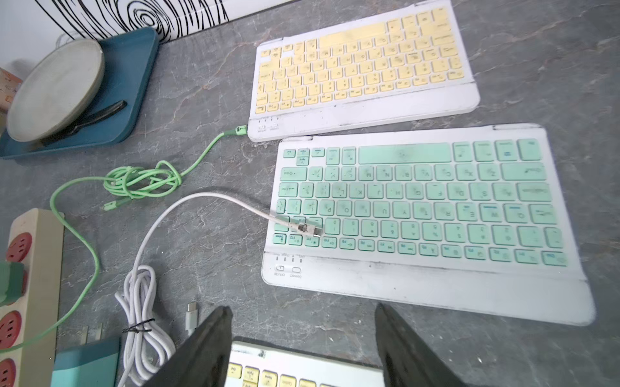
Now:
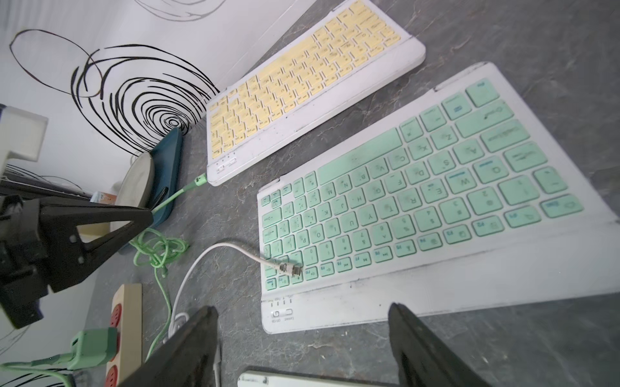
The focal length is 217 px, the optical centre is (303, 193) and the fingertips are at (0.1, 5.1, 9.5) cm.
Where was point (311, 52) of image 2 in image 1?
[379, 43]
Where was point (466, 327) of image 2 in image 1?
[470, 334]
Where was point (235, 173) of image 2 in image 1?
[274, 138]
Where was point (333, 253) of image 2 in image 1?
[358, 232]
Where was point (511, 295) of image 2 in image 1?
[504, 309]
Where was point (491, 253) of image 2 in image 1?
[497, 275]
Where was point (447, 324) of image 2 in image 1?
[454, 328]
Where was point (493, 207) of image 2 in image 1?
[509, 242]
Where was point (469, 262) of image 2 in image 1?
[480, 278]
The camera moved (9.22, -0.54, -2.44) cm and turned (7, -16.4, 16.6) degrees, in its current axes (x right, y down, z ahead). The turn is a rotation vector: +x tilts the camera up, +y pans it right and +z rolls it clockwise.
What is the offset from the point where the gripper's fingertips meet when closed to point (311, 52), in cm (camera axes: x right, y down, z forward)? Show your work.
Match in image 1: (379, 43)
Lens distortion: small
Without the rotation = (379, 43) rotated by (-7, 16.4, -16.6) degrees = (400, 40)
Disparity in x = 400 - 311 = 89 px
Pixels from centre = 400 - 303 = 97 px
Depth = (focal length × move right - pixels from centre × move ahead) / disparity = (217 × 9.22 - 97 × (-2.44)) / 89 = (2000.74 - (-236.68)) / 89 = 2237.42 / 89 = 25.1 cm
Right of the camera ≈ 1.0 cm
Down from the camera ≈ -15.2 cm
From the fingertips = (right, down, depth) - fingertips = (1.0, -15.2, 25.1) - (0.1, 5.1, 9.5) = (0.9, -20.3, 15.6) cm
Between the fingers? no
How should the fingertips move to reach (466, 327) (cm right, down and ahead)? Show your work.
Match in image 1: (470, 334)
Lens distortion: small
Without the rotation = (470, 334) rotated by (-7, 16.4, -16.6) degrees = (696, 349)
Disparity in x = 696 - 466 = 230 px
Pixels from centre = 696 - 303 = 393 px
Depth = (focal length × move right - pixels from centre × move ahead) / disparity = (217 × 9.22 - 393 × (-2.44)) / 230 = (2000.74 - (-958.92)) / 230 = 2959.66 / 230 = 12.9 cm
Right of the camera ≈ 9.7 cm
Down from the camera ≈ 7.5 cm
From the fingertips = (right, down, depth) - fingertips = (9.7, 7.5, 12.9) - (0.1, 5.1, 9.5) = (9.6, 2.4, 3.4) cm
Between the fingers? no
